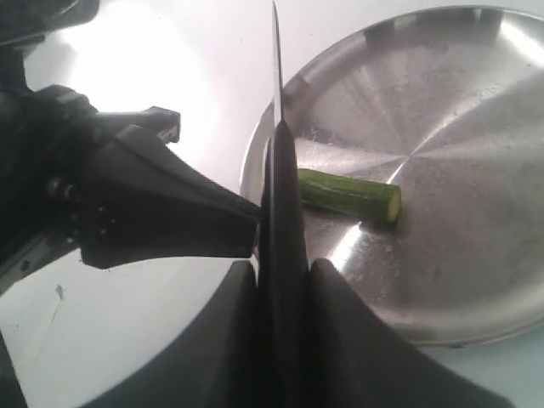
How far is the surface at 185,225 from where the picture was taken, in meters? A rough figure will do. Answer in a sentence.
The distance from the camera to the surface at 185,225 is 0.16 meters.
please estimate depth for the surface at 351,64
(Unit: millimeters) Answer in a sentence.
The z-distance from the camera to the surface at 351,64 is 349 millimeters.
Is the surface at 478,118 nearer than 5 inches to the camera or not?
No
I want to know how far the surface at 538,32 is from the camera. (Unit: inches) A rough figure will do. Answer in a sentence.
Relative to the camera, the surface at 538,32 sits at a depth of 12 inches.
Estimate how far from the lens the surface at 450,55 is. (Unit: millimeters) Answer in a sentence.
The distance between the lens and the surface at 450,55 is 321 millimeters.
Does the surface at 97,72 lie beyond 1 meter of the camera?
No
